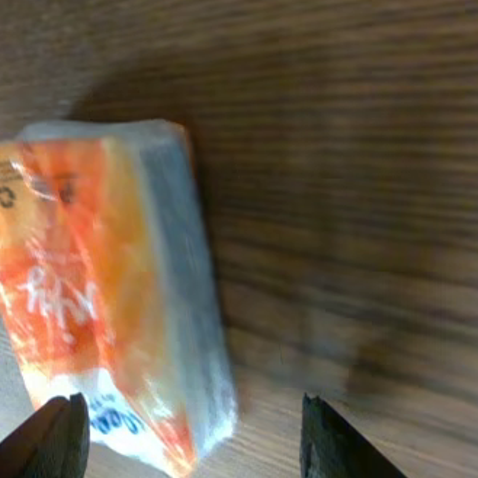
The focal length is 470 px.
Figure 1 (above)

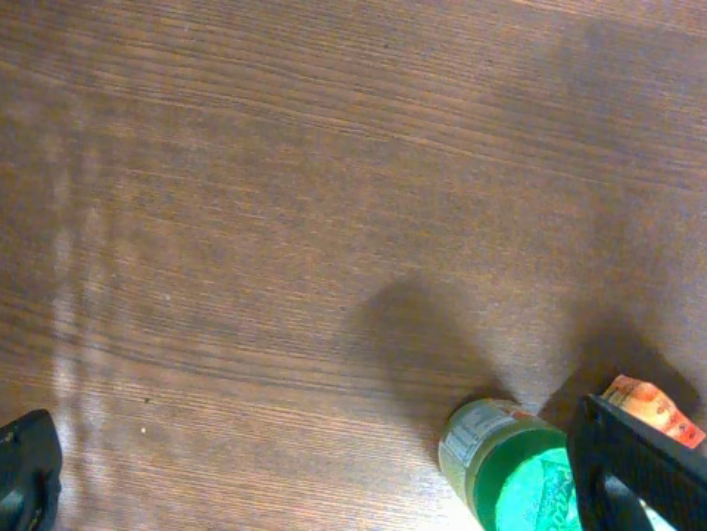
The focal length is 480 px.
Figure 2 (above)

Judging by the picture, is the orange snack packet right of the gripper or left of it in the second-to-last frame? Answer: left
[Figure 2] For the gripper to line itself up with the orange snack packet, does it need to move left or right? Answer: right
